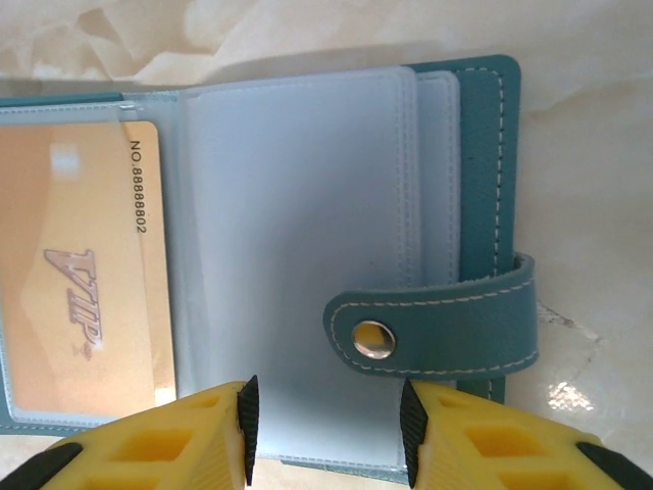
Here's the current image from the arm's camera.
- Does dragging the orange card at (82, 265) leftward take it away from the middle of the image?
(1) no (2) yes
- (2) yes
- Turn the picture a full 360 degrees. Is the orange card at (82, 265) now to the right or left of the strap at (459, 329)?
(1) right (2) left
- (2) left
- When rendering a z-buffer whose values increase with distance from the camera, which has the larger value, the strap at (459, 329) or the orange card at (82, 265)?
(1) the strap (2) the orange card
- (2) the orange card
- First claim: the strap at (459, 329) is not nearer the camera than the orange card at (82, 265). Second claim: the orange card at (82, 265) is not nearer the camera than the strap at (459, 329). Which is accurate, the second claim or the first claim?
(1) the second claim (2) the first claim
- (1) the second claim
